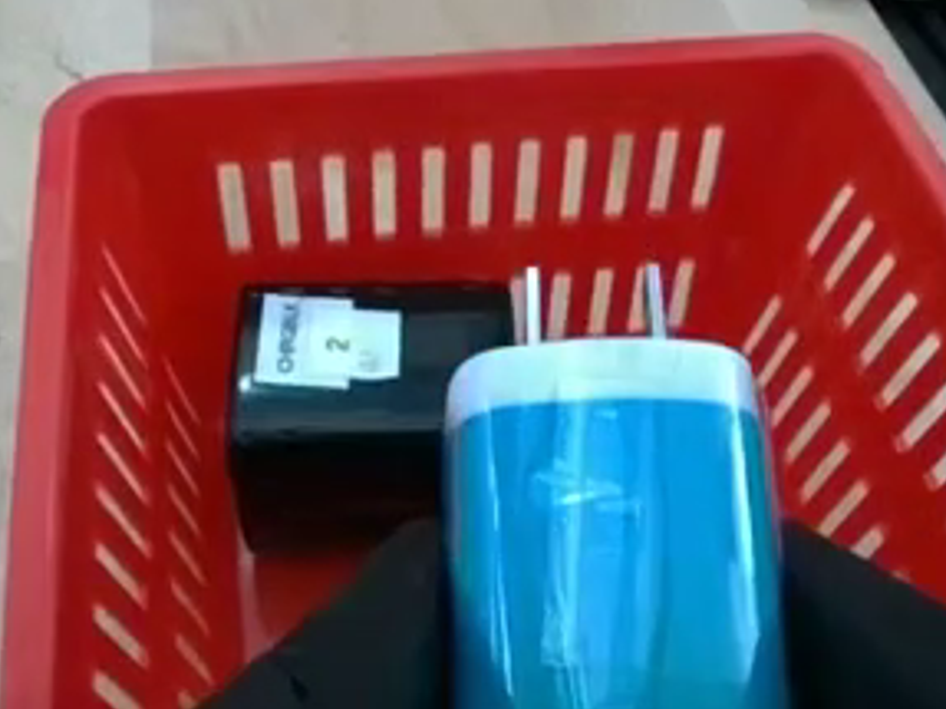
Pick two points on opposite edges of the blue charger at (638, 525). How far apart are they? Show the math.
Real size ≈ 2.8 cm
Edge pixels: (445, 533), (774, 520)
Size in the image = sqrt((774 - 445)^2 + (533 - 520)^2) = 329 px
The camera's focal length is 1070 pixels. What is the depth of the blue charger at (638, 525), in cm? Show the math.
Distance from the camera = focal length * real size / size in the image = 1070 * 2.8 / 329 = 9.1 cm
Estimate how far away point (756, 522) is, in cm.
9.0
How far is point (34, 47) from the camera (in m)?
0.221
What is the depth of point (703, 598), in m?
0.086
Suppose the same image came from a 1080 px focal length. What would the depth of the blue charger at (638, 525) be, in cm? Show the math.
Distance from the camera = focal length * real size / size in the image = 1080 * 2.8 / 329 = 9.2 cm
